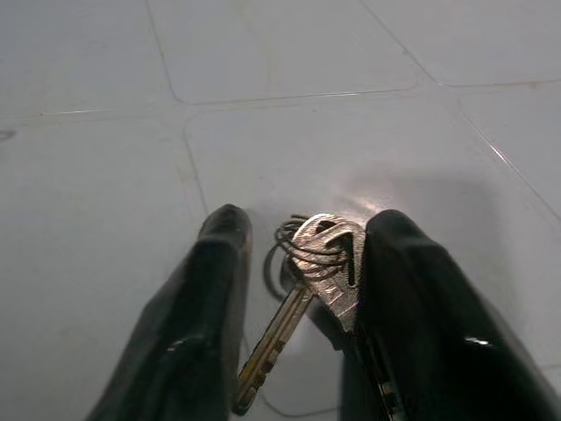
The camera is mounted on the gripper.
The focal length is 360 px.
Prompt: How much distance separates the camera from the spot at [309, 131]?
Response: In this image, the depth of the spot at [309, 131] is roughly 5.2 inches.

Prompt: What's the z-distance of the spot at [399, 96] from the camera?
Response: From the lens, the spot at [399, 96] is about 6.0 inches away.

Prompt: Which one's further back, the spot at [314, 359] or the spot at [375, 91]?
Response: Out of the spot at [314, 359] and the spot at [375, 91], the one further from the camera is the spot at [375, 91].

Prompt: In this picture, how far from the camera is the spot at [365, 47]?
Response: The spot at [365, 47] is at a depth of 6.6 inches.

